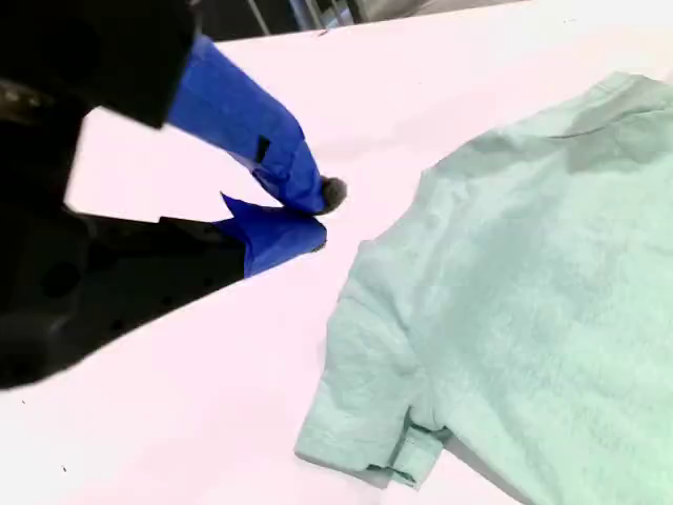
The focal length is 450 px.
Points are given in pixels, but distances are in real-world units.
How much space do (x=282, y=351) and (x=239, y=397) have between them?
3.2 centimetres

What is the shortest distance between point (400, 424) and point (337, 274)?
9.8 centimetres

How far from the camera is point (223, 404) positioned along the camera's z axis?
0.782 feet

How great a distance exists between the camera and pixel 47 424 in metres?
0.292

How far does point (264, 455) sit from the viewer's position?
8.26 inches

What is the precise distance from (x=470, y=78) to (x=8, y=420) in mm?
402

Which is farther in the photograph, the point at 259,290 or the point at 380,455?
the point at 259,290

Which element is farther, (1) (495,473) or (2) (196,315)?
(2) (196,315)

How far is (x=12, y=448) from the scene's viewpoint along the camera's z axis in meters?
0.291

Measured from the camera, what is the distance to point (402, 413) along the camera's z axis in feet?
0.630

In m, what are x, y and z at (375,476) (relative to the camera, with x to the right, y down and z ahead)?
(0.006, 0.101, 0.182)

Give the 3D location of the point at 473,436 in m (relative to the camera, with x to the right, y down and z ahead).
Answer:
(0.043, 0.081, 0.175)

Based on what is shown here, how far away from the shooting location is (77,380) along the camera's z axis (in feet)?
1.010

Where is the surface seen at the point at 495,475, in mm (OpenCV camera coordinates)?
(48, 90, 164)

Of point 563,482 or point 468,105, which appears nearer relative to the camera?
point 563,482

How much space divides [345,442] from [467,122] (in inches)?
8.39

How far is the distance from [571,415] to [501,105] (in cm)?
20.0

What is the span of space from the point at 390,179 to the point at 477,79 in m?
0.100

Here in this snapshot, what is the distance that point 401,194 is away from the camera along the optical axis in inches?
10.85

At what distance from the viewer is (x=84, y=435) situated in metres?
0.270

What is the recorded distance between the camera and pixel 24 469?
27.4cm
